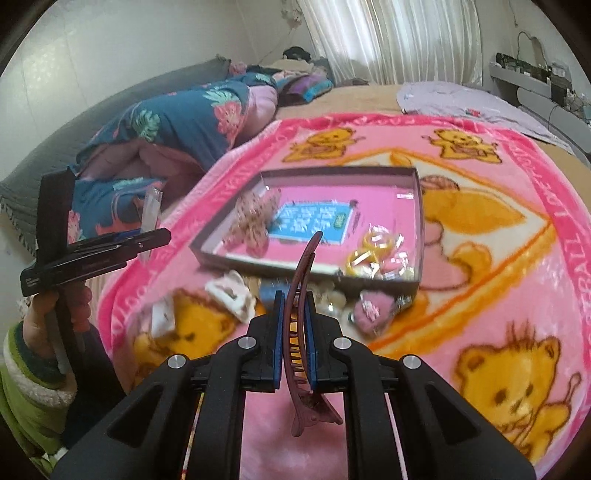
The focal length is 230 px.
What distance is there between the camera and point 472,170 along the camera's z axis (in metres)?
0.325

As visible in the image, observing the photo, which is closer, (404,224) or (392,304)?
(392,304)

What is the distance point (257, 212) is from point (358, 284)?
7.95 inches

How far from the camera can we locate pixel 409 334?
17.9 cm

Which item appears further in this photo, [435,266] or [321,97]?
[321,97]

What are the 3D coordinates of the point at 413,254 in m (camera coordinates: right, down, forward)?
(0.141, 0.014, 0.238)

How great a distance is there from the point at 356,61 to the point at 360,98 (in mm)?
1696

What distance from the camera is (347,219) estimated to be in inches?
12.39

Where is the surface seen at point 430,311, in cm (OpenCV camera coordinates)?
(13.7, 6.9, 18.9)

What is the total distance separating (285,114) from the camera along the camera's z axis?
104.6 cm

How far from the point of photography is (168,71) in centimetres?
128.8

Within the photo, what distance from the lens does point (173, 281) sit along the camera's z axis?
32.5 centimetres

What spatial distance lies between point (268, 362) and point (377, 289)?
0.516ft

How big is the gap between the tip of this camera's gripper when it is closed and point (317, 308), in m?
0.088

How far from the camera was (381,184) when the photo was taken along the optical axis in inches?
14.06

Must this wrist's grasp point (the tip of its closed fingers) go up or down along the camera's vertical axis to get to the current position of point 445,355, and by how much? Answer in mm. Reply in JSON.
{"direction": "down", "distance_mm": 65}

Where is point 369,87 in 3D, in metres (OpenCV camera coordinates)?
(0.518, -1.047, 1.202)

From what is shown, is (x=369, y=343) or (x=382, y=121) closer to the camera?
(x=369, y=343)

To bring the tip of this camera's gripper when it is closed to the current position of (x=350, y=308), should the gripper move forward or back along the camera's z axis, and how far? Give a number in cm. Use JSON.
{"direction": "forward", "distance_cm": 9.2}

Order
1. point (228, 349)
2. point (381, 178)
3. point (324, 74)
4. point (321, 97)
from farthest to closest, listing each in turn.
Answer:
point (324, 74) > point (321, 97) > point (381, 178) > point (228, 349)

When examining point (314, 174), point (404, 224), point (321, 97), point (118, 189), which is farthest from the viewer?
point (321, 97)

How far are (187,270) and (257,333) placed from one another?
29.9 centimetres

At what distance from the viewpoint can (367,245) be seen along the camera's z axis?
9.96 inches

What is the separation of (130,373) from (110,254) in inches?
7.89

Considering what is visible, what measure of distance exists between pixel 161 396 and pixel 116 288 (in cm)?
42.8

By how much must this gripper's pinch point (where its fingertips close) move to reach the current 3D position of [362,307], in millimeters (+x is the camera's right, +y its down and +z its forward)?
(61, 22, 63)

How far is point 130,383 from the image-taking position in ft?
0.663
